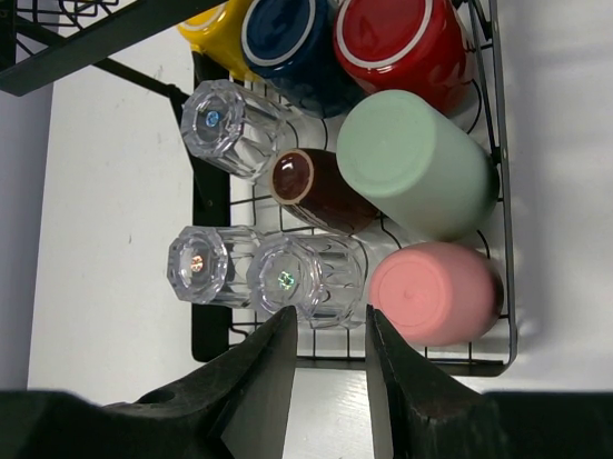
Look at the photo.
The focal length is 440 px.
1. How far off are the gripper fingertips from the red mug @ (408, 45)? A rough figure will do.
213 mm
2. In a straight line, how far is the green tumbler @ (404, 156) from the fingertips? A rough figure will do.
119 mm
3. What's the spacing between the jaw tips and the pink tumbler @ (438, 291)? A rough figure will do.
110 mm
